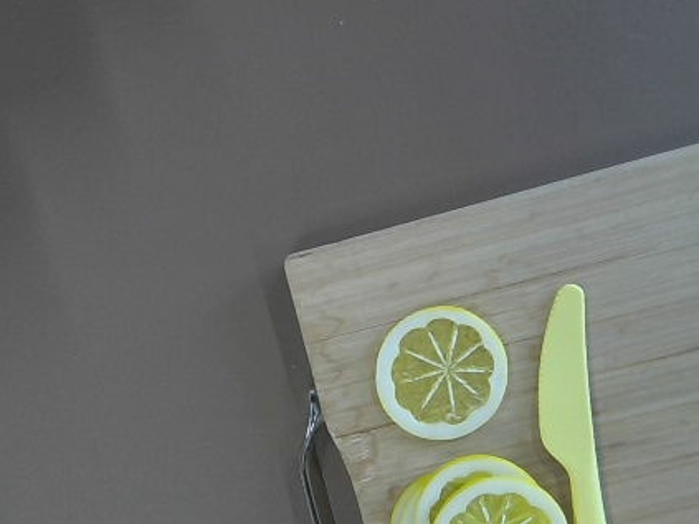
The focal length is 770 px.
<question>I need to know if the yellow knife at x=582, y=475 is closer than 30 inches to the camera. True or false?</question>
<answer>True.</answer>
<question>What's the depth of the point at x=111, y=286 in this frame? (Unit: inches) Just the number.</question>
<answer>14.1</answer>
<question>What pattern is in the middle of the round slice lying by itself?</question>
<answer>Pale lines radiating from the center</answer>
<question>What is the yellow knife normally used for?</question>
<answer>It is normally used for cutting or spreading food.</answer>
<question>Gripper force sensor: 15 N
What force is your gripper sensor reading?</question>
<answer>15 N</answer>
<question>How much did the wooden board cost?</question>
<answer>I can't tell the board's price from a photo.</answer>
